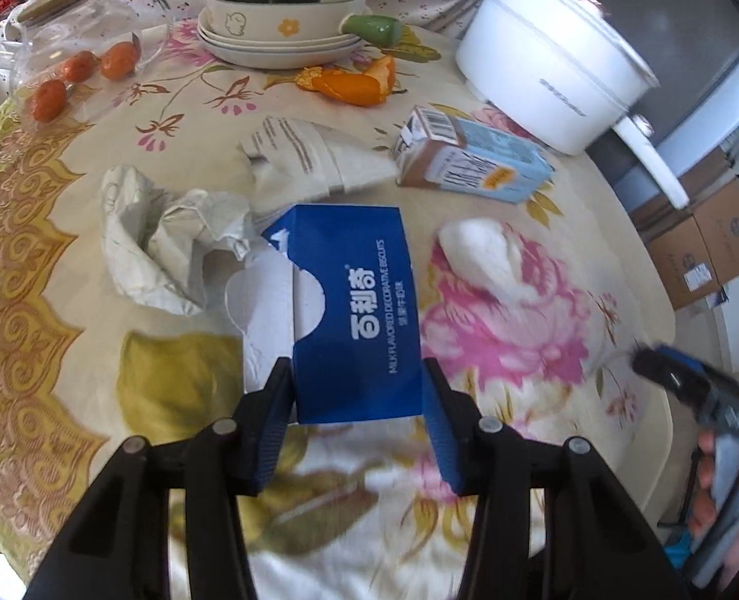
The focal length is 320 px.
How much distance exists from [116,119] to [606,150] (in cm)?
71.3

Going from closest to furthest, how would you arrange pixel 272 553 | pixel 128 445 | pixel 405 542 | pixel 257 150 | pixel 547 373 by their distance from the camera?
pixel 128 445
pixel 272 553
pixel 405 542
pixel 257 150
pixel 547 373

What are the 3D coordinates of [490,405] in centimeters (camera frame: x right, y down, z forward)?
(7.5, 6.5, 17.6)

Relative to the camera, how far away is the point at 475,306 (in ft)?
0.63

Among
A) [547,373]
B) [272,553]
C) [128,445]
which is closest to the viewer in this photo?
[128,445]

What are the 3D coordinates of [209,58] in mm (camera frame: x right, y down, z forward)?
(-148, -226, 203)

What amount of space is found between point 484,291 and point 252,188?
0.531 ft

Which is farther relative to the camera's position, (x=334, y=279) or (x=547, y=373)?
(x=547, y=373)

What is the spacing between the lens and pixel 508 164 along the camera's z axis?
19.1 centimetres

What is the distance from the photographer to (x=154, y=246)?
0.344 feet

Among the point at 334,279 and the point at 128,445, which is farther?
the point at 334,279

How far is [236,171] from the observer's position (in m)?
0.18

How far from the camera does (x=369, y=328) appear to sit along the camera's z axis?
0.379 ft

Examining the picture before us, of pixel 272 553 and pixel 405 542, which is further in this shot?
pixel 405 542

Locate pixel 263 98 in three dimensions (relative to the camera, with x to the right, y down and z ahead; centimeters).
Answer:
(-8.3, -16.1, 20.4)

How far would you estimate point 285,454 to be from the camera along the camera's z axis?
0.442ft

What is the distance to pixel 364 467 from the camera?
14.4 centimetres

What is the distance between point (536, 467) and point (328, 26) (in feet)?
0.98

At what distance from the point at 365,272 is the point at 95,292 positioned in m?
0.15

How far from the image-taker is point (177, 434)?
4.73 inches

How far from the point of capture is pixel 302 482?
132 millimetres

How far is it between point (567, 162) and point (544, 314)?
0.25 m

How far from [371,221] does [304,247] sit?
0.03m
